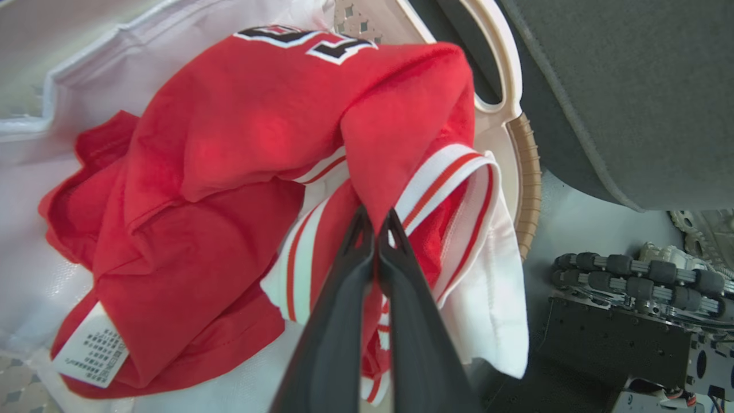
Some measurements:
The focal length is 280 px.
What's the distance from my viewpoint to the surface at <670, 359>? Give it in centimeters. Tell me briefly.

From where the picture was taken, the surface at <670, 359> is about 21.6 cm away.

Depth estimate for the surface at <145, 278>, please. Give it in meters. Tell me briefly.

In camera coordinates, the surface at <145, 278> has a depth of 0.136 m.

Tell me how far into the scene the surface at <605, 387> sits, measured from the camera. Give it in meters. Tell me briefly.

Relative to the camera, the surface at <605, 387> sits at a depth of 0.235 m.

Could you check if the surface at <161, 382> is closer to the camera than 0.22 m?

Yep

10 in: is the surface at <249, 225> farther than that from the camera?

Nope

